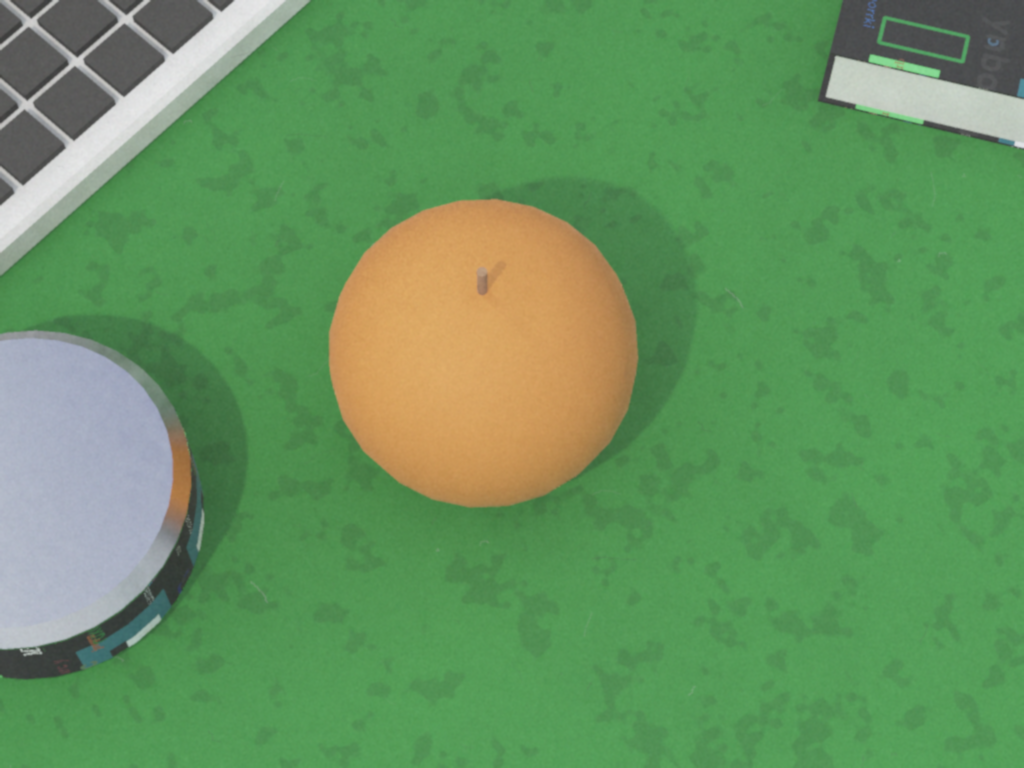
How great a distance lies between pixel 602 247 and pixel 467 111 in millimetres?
58

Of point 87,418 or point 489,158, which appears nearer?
point 87,418

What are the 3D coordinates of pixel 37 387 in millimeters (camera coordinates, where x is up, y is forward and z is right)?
(-1, 564, -120)

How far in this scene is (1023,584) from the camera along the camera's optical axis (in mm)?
581

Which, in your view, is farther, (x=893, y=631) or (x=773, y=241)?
(x=773, y=241)

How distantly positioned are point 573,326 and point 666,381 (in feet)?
0.24

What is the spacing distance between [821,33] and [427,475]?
195 millimetres

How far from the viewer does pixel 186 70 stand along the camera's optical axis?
2.054ft

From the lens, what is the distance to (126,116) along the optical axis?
0.62m

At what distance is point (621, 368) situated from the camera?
54.9cm

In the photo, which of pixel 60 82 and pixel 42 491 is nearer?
pixel 42 491

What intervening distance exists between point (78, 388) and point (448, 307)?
101 millimetres

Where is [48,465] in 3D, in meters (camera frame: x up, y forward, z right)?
(-0.020, 0.556, -0.115)

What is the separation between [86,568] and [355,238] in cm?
12.9

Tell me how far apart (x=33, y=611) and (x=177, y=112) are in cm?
16.1

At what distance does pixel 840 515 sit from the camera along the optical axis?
0.59m

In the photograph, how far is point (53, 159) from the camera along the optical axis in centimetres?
61.4

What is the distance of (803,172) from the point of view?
0.63 meters

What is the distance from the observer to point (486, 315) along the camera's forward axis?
1.745ft

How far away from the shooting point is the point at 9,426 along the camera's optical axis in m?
0.56

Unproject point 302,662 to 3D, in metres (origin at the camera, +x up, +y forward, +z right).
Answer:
(-0.071, 0.572, -0.054)
